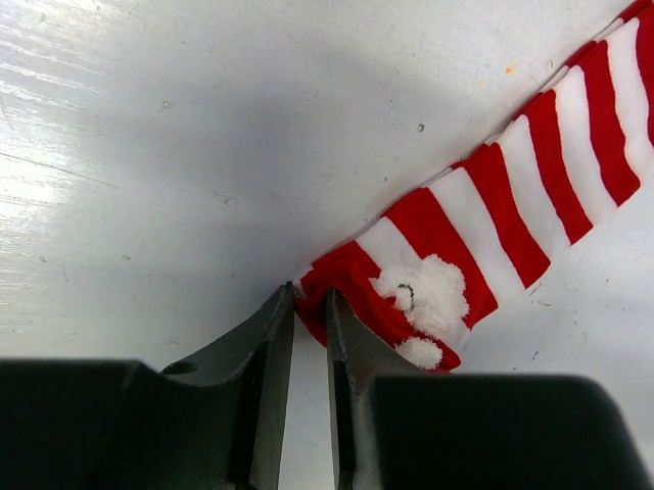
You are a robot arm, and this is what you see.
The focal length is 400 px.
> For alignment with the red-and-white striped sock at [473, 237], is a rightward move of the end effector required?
Yes.
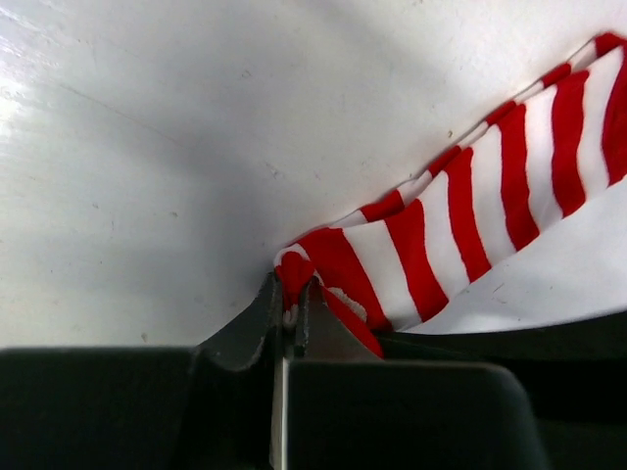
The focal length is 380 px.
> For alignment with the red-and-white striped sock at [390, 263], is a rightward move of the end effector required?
Yes.
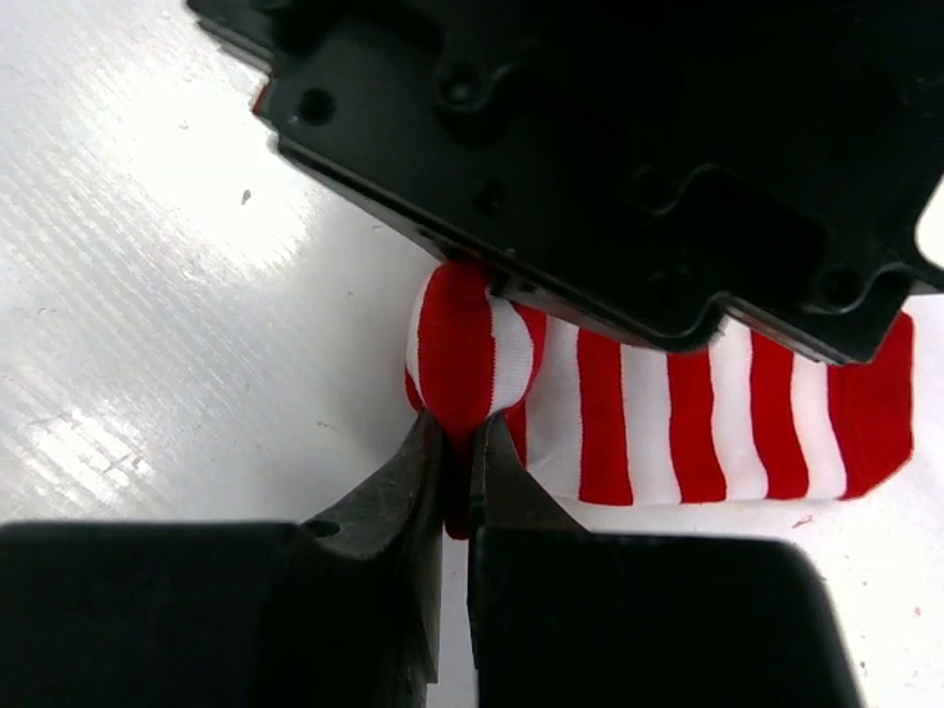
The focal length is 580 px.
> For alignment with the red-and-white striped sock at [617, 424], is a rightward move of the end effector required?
Yes.
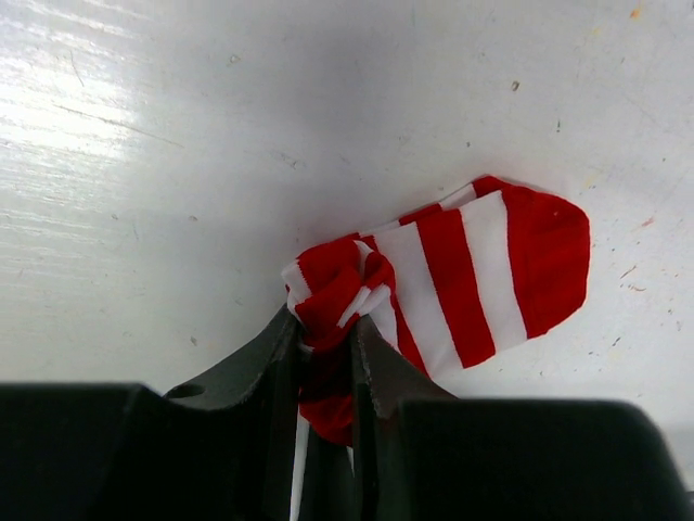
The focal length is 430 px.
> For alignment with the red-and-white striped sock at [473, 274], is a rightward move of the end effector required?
Yes.
